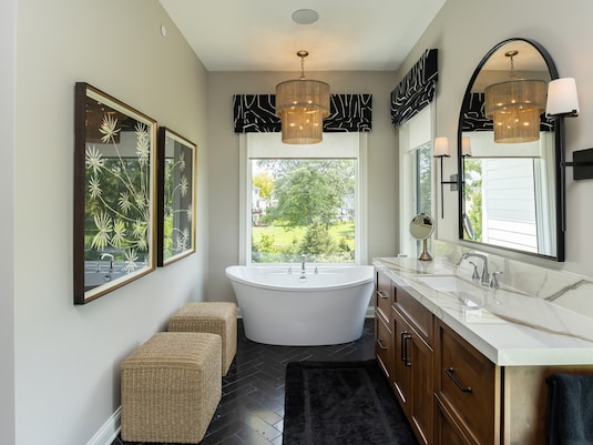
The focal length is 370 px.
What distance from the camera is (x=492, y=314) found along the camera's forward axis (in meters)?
1.49

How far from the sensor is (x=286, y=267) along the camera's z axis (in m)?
4.43

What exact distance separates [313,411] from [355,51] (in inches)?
129

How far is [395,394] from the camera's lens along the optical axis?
2.47m

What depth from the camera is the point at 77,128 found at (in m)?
1.85

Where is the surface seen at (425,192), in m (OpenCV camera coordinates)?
(1.30, -0.30, 3.73)

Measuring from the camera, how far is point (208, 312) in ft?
9.90

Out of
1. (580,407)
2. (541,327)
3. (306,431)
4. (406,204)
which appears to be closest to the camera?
(580,407)

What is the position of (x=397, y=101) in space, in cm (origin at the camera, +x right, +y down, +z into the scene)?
(108, -129, 396)

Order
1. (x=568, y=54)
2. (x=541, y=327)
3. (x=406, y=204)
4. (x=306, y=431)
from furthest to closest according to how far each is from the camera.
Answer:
(x=406, y=204) > (x=306, y=431) > (x=568, y=54) > (x=541, y=327)

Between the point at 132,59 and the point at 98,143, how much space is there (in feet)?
2.67

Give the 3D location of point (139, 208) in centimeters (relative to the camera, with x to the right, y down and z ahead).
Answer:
(-103, -9, 248)

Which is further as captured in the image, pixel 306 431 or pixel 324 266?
pixel 324 266

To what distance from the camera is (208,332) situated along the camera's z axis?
2911 millimetres

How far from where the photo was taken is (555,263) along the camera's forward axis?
168 centimetres

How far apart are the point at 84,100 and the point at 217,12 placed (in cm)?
171

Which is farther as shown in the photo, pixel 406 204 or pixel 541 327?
pixel 406 204

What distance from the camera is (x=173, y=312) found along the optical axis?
3.25 meters

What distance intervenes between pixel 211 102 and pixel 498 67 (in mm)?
3187

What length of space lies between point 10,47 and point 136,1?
1.36 metres

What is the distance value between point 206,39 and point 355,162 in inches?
80.2

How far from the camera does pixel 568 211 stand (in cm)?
161

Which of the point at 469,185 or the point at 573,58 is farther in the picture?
the point at 469,185
